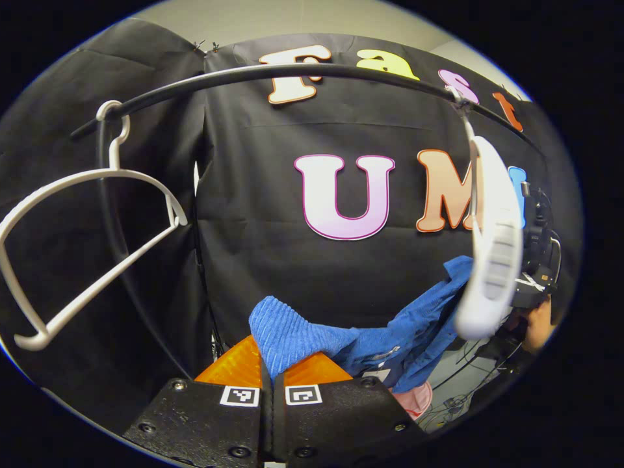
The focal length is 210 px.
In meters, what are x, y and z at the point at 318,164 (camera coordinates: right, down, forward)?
(0.028, -0.242, 0.605)

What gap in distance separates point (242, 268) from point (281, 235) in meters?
0.19

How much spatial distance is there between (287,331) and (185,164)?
0.62 m

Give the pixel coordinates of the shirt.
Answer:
[309, 335]

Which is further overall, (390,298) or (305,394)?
(390,298)

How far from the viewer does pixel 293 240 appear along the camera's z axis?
0.65 metres

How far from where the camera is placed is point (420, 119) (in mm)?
509

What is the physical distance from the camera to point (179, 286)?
1.775 feet

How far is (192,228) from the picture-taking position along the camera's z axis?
0.60 metres

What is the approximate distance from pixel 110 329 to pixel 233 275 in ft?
1.53

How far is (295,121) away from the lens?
1.880 ft

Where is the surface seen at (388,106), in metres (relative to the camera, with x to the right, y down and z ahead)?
(0.272, -0.456, 0.519)

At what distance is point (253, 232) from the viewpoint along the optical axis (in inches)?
25.30

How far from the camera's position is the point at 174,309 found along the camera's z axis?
1.672 feet

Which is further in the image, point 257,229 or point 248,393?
point 257,229

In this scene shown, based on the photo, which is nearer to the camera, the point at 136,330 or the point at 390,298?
the point at 136,330

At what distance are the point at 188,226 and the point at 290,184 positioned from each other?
0.36 meters

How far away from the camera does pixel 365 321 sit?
2.244 feet
